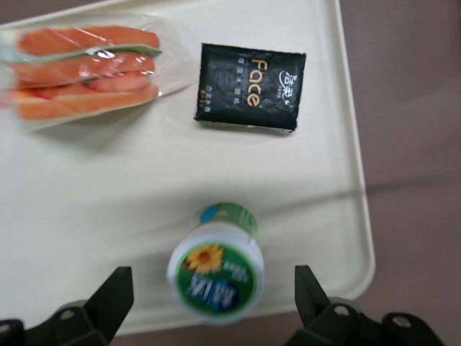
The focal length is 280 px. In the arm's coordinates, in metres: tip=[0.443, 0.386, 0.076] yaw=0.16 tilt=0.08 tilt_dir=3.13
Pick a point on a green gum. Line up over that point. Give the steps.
Green gum: pixel (217, 270)
Spot straight below the gripper: (216, 268)
Gap right in the image ≈ 0.001 m
Gap up in the image ≈ 0.001 m
Image right, in the arm's axes = (cos(yaw), sin(yaw)) = (cos(0.16), sin(0.16)) = (0.987, 0.159)
Image up, in the arm's axes = (-sin(yaw), cos(yaw)) = (-0.159, 0.987)
Move = gap right · image right + gap up · image up = 0.001 · (0.987, 0.159) + 0.001 · (-0.159, 0.987) = (0.001, 0.001) m
Target = tip + move = (0.443, 0.386) + (0.001, 0.001) = (0.444, 0.387) m
Length of the move = √(0.001² + 0.001²) = 0.001 m
Lined up before the move (within 0.02 m)? 0.001 < 0.02, so yes
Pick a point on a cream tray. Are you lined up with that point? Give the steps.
Cream tray: pixel (109, 187)
Spot straight below the gripper: (216, 268)
Gap right in the image ≈ -0.102 m
Gap up in the image ≈ 0.033 m
Image right, in the arm's axes = (cos(yaw), sin(yaw)) = (cos(0.16), sin(0.16)) = (0.987, 0.159)
Image up, in the arm's axes = (-sin(yaw), cos(yaw)) = (-0.159, 0.987)
Move = gap right · image right + gap up · image up = -0.102 · (0.987, 0.159) + 0.033 · (-0.159, 0.987) = (-0.106, 0.016) m
Target = tip + move = (0.443, 0.386) + (-0.106, 0.016) = (0.337, 0.402) m
Length of the move = √((-0.106)² + 0.016²) = 0.107 m
Lined up (within 0.02 m)? 0.107 ≥ 0.02, so no
